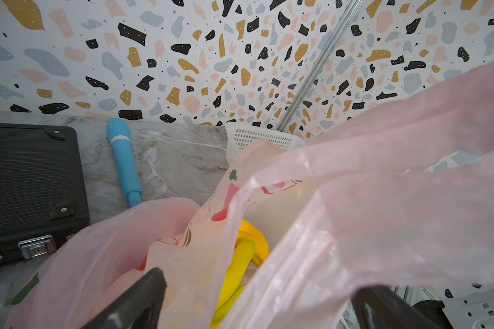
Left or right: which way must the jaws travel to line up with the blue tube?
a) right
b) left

b

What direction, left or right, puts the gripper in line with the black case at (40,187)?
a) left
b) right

a

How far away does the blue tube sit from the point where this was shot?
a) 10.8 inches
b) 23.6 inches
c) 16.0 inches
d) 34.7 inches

c

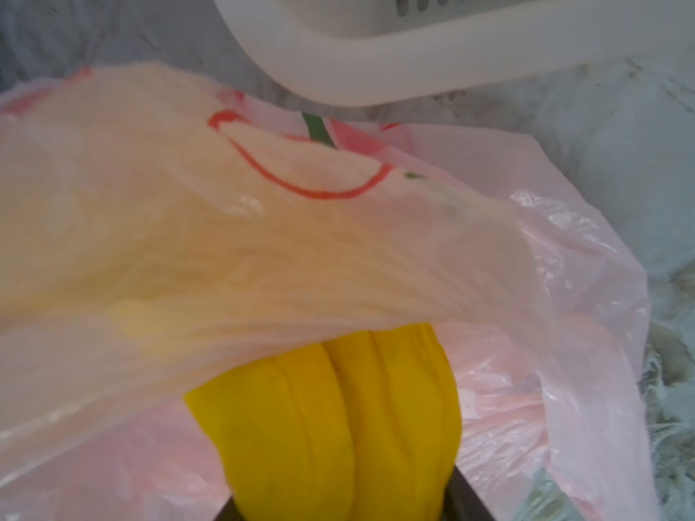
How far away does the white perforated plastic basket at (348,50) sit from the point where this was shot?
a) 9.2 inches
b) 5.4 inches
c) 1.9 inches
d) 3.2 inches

d

